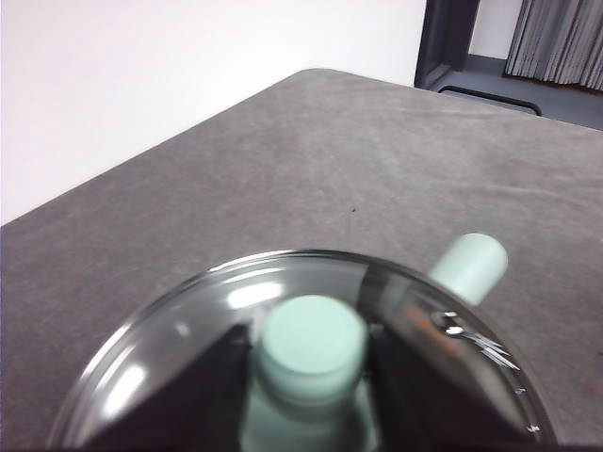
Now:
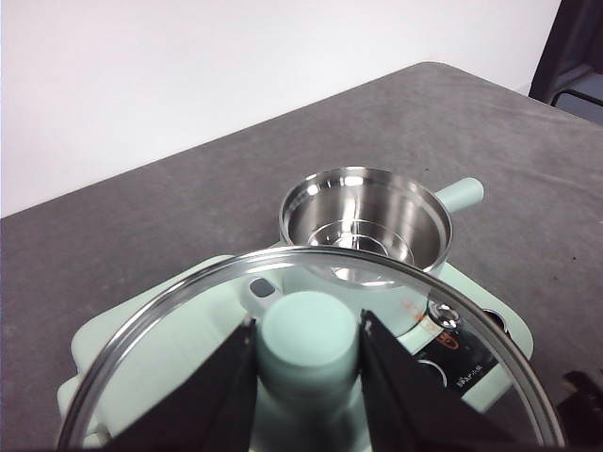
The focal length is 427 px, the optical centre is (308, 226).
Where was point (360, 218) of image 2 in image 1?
hidden
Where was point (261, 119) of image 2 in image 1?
[87, 176]
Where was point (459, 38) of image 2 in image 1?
[338, 38]
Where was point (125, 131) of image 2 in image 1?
out of view
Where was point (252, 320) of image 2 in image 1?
on the gripper
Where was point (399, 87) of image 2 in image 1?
[284, 102]
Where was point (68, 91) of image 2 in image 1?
out of view
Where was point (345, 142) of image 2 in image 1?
[226, 190]
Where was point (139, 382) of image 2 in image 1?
out of view
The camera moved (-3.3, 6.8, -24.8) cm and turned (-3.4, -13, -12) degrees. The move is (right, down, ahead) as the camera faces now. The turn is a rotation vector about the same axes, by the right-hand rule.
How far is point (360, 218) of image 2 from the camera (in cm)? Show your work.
Same point in image 1: hidden, so can't triangulate
Depth by eye ≈ 45.4 cm
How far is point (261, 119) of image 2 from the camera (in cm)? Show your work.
Same point in image 1: (87, 176)
Lens distortion: small
Corrected for the turn = (87, 176) rotated by (3.4, 13, 12) degrees = (213, 123)
Disparity in x = 213 − 261 = -48 px
Pixels from centre = 213 − 308 = -95 px
Depth = (focal length × move right − pixels from centre × move ahead) / disparity = (427 × (-3.3) − (-95) × (-24.8)) / (-48) = (-1409.1 − 2356) / (-48) = -3765.1 / (-48) = 78.4 cm
